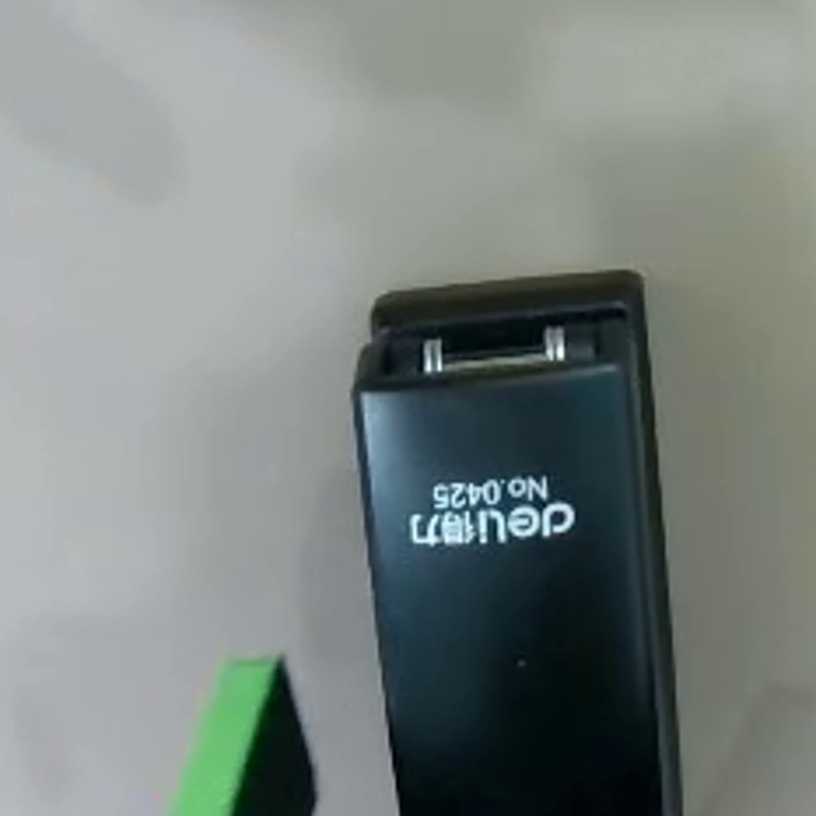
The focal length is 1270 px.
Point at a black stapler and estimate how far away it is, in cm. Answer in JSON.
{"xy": [513, 492], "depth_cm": 12.1}
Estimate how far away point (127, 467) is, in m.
0.17
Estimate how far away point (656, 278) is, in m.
0.15
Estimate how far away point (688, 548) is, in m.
0.16
